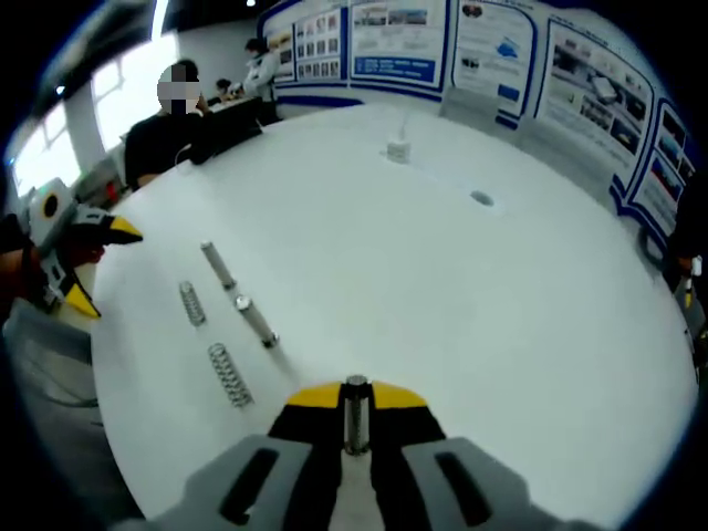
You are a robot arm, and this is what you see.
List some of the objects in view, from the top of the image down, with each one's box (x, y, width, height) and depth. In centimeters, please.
- gray chair: [438, 86, 82, 59]; 123.6 cm
- small white bottle: [386, 114, 24, 50]; 36.1 cm
- metal spring: [179, 281, 27, 45]; 18.2 cm
- metal spring: [208, 343, 45, 64]; 14.3 cm

